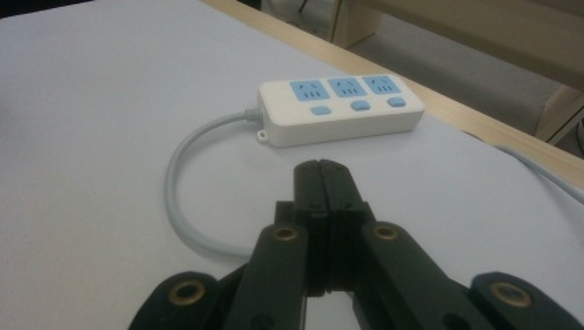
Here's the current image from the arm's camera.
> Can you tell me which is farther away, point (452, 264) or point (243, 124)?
point (243, 124)
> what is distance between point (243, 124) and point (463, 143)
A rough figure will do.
around 0.24 m
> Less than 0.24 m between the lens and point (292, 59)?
nope
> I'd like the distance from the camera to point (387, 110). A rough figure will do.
around 0.30 m
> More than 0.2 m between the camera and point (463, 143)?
yep
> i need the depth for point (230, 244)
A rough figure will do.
around 0.21 m
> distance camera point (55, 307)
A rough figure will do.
around 0.18 m
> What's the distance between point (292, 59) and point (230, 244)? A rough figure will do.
around 0.28 m
